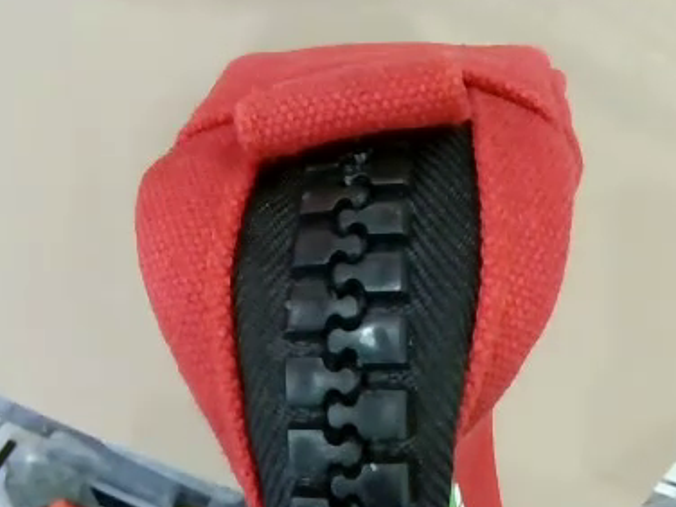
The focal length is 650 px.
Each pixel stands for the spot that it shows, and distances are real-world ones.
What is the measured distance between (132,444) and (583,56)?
37.9 cm

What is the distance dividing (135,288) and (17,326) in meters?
0.096

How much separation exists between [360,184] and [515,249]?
2.0 cm

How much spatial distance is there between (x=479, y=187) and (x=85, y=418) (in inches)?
16.15

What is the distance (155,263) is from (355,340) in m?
0.032

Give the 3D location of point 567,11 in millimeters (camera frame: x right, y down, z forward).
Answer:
(120, -131, 318)

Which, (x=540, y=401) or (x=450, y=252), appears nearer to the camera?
(x=450, y=252)

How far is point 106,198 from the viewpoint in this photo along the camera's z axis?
0.364m

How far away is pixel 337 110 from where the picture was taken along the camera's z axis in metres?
0.082

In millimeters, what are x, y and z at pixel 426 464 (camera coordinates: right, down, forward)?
(10, 23, 68)

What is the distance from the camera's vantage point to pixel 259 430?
76mm

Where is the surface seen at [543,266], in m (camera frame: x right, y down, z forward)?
(0.026, 0.001, 0.080)

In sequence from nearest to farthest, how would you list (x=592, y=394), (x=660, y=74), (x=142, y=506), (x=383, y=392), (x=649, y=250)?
1. (x=383, y=392)
2. (x=660, y=74)
3. (x=649, y=250)
4. (x=592, y=394)
5. (x=142, y=506)

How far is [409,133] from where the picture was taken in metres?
0.083

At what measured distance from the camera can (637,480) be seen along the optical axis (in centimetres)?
42.4

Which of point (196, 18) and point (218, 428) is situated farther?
point (196, 18)

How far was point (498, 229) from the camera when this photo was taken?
77 mm

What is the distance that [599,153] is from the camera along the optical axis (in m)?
0.344

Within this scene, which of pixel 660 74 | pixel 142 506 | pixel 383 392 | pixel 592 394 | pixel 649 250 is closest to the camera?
pixel 383 392

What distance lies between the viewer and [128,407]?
41.5cm

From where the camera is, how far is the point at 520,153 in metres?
0.083

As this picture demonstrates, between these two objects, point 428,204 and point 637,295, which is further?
point 637,295

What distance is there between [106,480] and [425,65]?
5.205 feet
